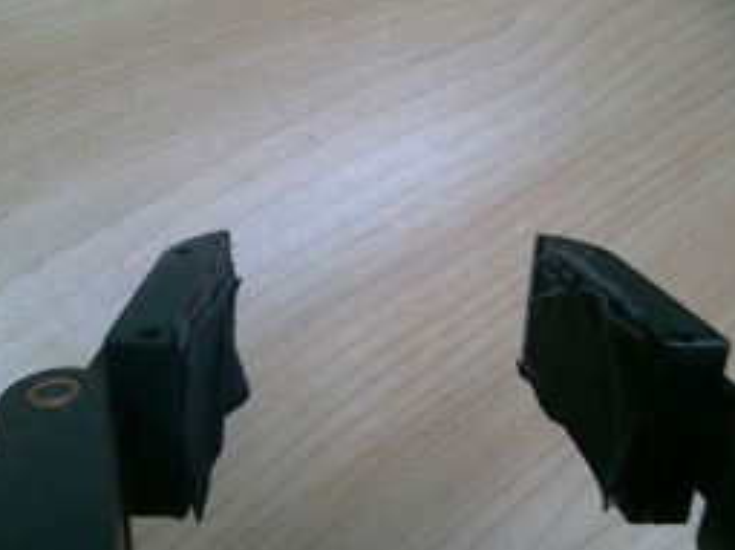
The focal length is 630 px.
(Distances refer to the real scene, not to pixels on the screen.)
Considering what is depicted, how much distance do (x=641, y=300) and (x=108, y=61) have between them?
0.439 ft

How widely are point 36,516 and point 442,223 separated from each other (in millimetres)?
133

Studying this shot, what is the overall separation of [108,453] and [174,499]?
1.9 centimetres

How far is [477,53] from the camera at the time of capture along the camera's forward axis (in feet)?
0.634

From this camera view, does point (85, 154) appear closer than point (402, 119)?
Yes

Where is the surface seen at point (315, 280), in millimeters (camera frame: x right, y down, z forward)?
(-13, 1, 153)

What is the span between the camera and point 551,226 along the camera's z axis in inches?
7.22

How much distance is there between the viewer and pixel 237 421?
13.7 centimetres

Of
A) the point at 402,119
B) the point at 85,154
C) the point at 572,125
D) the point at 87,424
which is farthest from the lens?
the point at 572,125

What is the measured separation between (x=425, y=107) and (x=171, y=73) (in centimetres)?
7.1

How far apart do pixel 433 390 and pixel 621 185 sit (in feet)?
0.304

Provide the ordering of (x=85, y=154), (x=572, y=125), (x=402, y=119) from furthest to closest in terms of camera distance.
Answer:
(x=572, y=125), (x=402, y=119), (x=85, y=154)

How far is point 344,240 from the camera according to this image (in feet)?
0.522

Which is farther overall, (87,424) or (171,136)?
(171,136)

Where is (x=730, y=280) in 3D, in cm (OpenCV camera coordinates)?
(11.2, 0.2, 20.1)

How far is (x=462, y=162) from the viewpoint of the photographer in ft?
0.587

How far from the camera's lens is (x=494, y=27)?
199mm

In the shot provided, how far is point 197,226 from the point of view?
0.147m

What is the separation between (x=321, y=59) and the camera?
173 mm

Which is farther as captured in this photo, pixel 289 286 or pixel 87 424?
pixel 289 286

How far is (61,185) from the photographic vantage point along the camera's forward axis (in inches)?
5.43

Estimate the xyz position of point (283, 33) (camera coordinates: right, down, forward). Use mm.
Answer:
(-23, -67, 171)

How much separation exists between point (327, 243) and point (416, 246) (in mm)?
25
